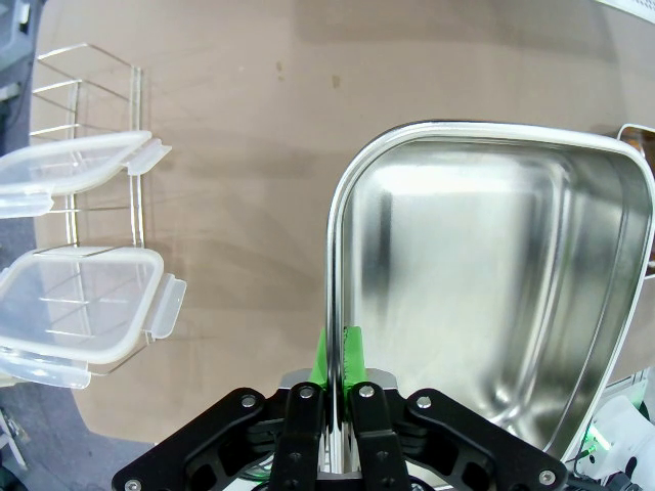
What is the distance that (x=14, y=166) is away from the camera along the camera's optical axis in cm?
28.4

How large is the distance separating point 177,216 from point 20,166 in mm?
194

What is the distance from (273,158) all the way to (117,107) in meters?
0.189

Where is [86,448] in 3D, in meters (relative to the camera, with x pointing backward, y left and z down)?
(-1.351, 1.188, 0.991)

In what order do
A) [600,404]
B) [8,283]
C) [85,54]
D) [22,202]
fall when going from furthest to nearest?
[600,404], [85,54], [8,283], [22,202]

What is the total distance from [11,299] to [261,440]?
326 mm

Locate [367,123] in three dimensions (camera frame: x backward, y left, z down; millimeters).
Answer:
(-351, -39, -122)

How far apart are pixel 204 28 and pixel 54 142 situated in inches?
8.28

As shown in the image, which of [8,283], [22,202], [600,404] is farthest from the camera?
[600,404]

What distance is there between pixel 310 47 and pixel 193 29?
0.424 feet

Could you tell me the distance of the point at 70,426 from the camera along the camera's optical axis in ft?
4.353

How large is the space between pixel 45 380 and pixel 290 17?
15.71 inches

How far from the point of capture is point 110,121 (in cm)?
34.1

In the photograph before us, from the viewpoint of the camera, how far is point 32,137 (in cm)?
33.5

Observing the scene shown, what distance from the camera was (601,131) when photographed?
0.357 metres

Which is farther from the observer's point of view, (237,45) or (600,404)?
(600,404)

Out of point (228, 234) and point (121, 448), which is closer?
point (228, 234)

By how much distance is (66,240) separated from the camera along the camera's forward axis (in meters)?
0.355

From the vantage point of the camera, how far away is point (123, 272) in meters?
0.315

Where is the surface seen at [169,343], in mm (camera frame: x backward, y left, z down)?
(-381, 178, 108)

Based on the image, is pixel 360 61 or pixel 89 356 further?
pixel 360 61

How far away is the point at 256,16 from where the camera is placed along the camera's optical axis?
33.1 centimetres

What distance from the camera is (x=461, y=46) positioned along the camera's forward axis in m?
0.341
